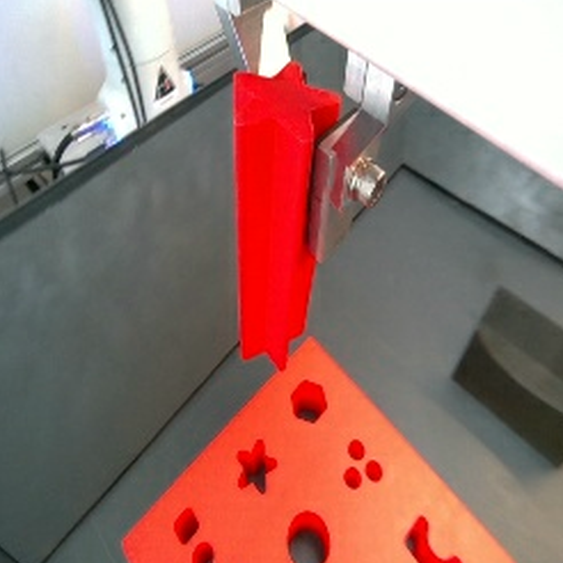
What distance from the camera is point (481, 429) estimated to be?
0.39 meters

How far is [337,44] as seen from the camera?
1.786 ft

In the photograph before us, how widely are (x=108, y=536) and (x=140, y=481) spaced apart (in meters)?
0.05

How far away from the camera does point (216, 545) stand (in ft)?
0.98

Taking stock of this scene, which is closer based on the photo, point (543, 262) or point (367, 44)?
point (367, 44)

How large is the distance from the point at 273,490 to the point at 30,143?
824 millimetres

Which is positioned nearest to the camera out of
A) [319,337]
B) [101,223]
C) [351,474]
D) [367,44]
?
[367,44]

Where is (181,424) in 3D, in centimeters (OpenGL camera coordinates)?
(-11.3, -12.2, -40.3)

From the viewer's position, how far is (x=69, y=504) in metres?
0.35

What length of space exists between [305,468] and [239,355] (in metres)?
0.15

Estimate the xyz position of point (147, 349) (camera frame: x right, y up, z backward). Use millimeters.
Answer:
(-147, -55, -390)

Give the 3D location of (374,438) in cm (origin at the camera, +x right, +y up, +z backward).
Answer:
(8.8, -11.2, -34.0)

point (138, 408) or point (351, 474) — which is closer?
point (351, 474)

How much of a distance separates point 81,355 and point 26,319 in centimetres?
5.4

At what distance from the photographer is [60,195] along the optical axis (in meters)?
0.35

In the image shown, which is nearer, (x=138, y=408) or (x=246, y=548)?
(x=246, y=548)

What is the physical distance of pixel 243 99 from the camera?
12.1 centimetres

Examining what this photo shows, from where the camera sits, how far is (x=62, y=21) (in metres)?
0.77

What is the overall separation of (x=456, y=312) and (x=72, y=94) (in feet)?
2.90

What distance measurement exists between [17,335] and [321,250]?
32.5 centimetres

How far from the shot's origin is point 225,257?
44.1 cm

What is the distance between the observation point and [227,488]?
32.0 cm

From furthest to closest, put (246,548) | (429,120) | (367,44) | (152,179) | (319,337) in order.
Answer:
(429,120), (319,337), (152,179), (246,548), (367,44)
